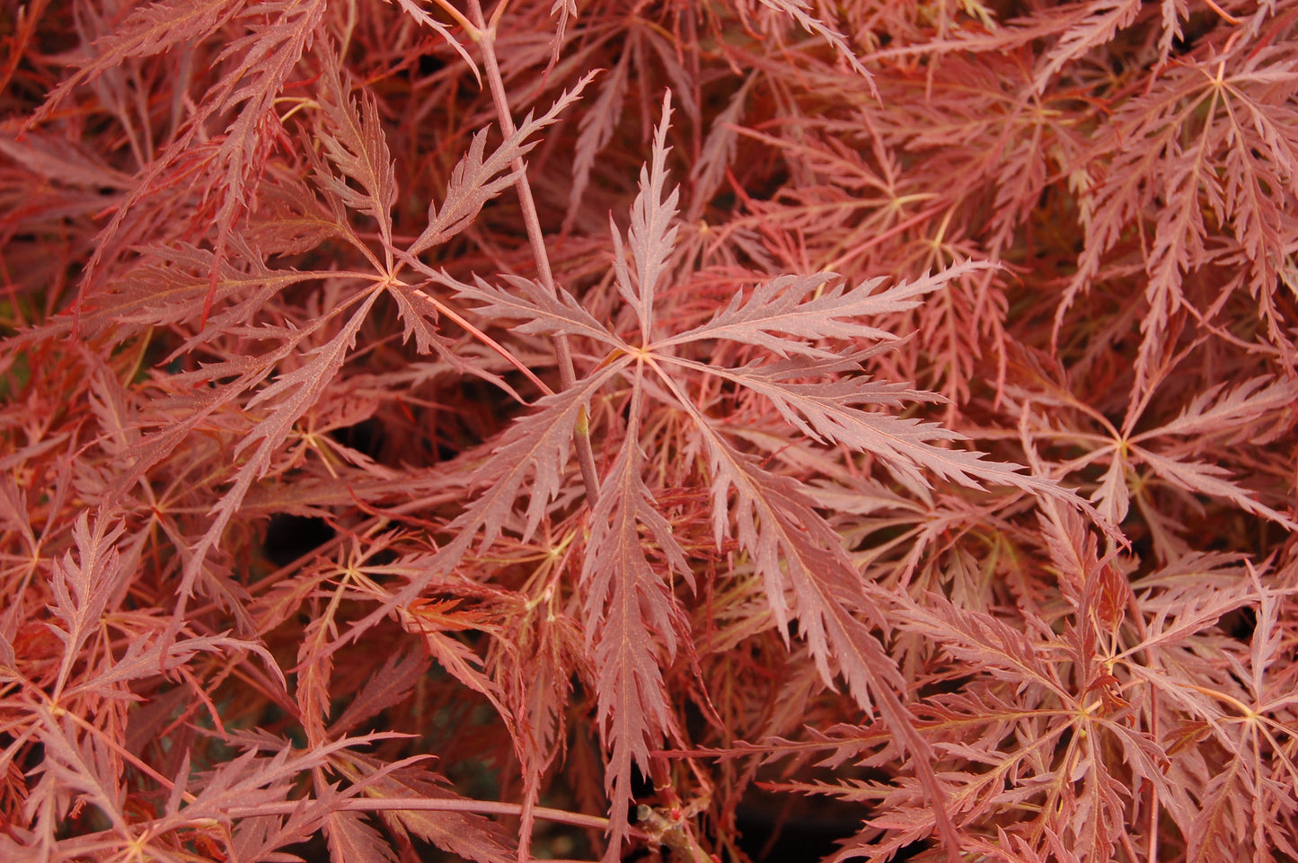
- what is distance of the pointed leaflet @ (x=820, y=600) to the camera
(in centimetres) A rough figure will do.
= 16
